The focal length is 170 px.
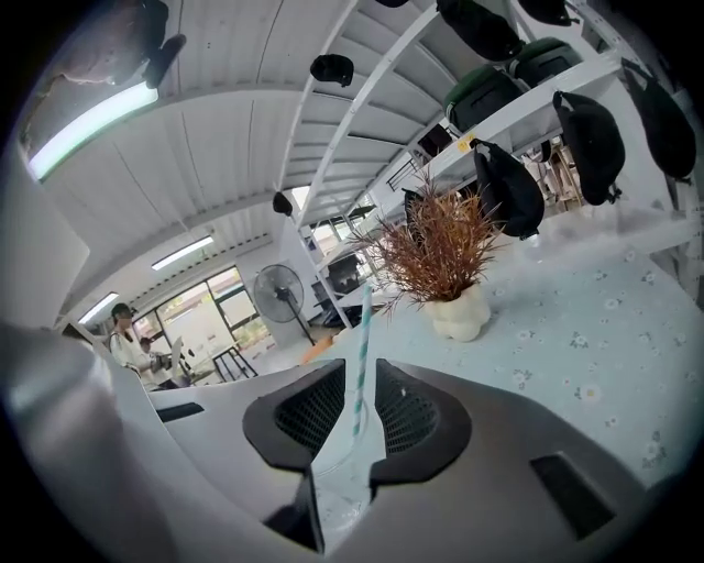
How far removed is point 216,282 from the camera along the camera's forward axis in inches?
137.87

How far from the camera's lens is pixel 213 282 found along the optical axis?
11.387 feet

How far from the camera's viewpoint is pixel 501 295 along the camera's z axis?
280mm

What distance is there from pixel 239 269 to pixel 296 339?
231.1 centimetres

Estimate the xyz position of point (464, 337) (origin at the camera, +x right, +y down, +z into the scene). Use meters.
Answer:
(0.171, 0.092, 0.232)

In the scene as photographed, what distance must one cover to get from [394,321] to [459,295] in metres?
0.266

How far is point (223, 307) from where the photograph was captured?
11.475 ft

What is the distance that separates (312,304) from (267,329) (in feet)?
4.424

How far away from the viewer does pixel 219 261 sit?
11.407 ft

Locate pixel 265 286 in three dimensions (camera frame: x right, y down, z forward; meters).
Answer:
(-1.207, 0.089, 2.008)

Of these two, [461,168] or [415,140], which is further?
[415,140]

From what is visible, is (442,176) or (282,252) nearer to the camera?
(442,176)

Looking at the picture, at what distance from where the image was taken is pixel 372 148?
2.768 ft

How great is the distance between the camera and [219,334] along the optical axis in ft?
10.760

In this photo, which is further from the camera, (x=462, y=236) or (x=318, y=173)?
(x=318, y=173)

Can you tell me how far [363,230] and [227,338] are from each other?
447.9 cm

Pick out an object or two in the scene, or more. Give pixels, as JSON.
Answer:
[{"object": "teal-and-white striped straw", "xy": [364, 339]}, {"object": "cup", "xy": [340, 484]}]

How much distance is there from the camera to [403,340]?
1.168 feet
